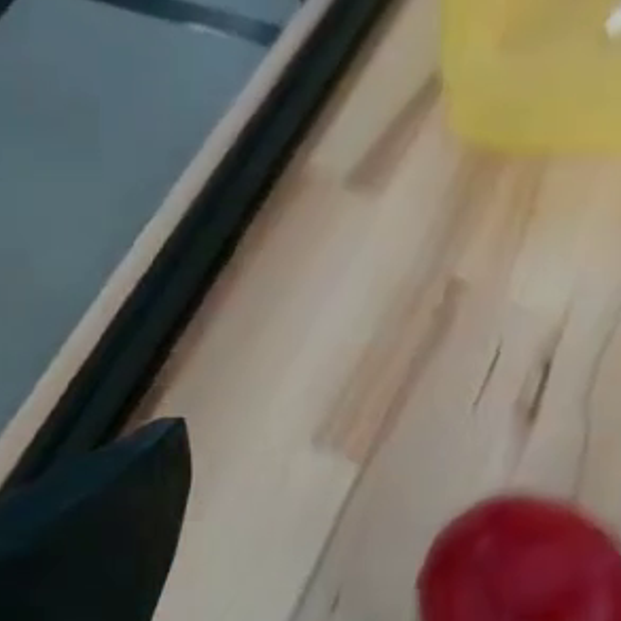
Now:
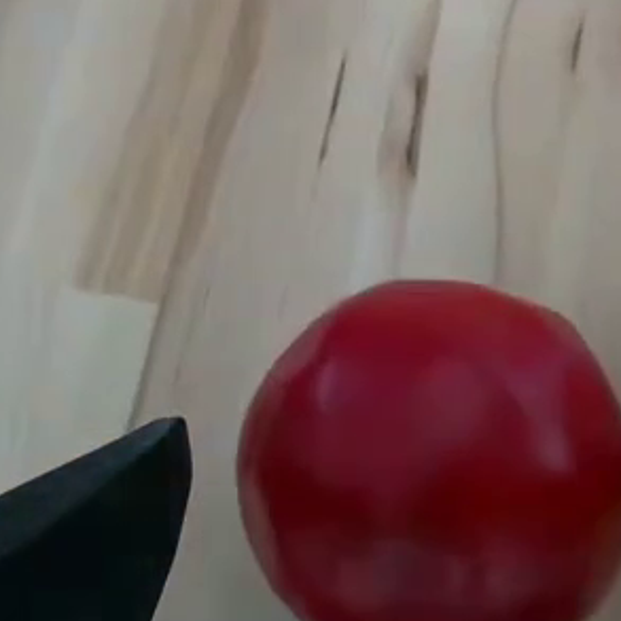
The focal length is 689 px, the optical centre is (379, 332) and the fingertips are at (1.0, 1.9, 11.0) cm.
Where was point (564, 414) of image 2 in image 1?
[609, 590]
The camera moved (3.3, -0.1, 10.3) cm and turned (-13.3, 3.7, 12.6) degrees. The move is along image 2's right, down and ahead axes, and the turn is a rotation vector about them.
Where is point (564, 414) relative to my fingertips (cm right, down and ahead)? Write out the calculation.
Same point in image 1: (609, 590)
Lens distortion: small
Without the rotation = (609, 590) rotated by (13.3, -3.7, -12.6) degrees = (581, 370)
Shift in y = 370 − 414 = -44 px
Pixels from centre = 370 − 332 = 38 px
Depth = (focal length × move down − pixels from centre × move ahead) / shift = (689 × (-0.1) − 38 × 10.3) / (-44) = (-68.9 − 391.4) / (-44) = -460.3 / (-44) = 10.5 cm
Right of the camera = (x − centre x) × depth / focal length = (564 − 379) × 10.5 / 689 = 2.8 cm
Down from the camera = (y − centre y) × depth / focal length = (414 − 332) × 10.5 / 689 = 1.2 cm
From the fingertips = (right, down, depth) − fingertips = (2.8, 1.2, 10.5) − (1.0, 1.9, 11.0) = (1.8, -0.7, -0.5) cm
Is that point where the fingertips would close? yes
